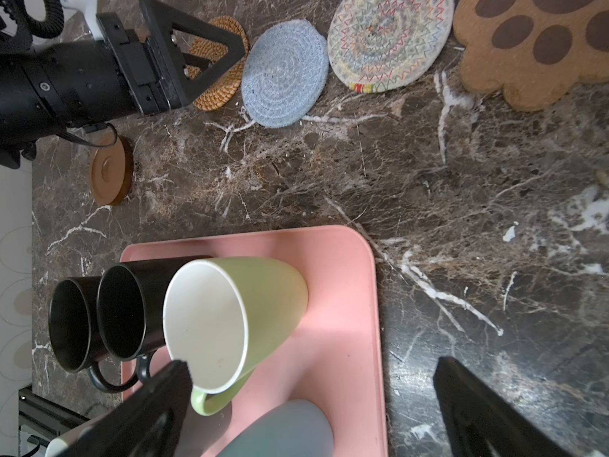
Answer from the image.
jaw tips to the blue-grey coaster at pixel (286, 67) forward along the gripper's axis (centimeters) ... 24.8
gripper line-up move for the rattan coaster at pixel (212, 100) (centimeters) ... left 12.0, up 7.6
left or right from the fingertips to the light green mug at pixel (241, 288) ... left
shift to point the gripper at the blue-grey coaster at pixel (286, 67) (centimeters) ... left 2.4, up 10.6
fingertip approach offset of the rattan coaster at pixel (212, 100) (centimeters) ... 28.8
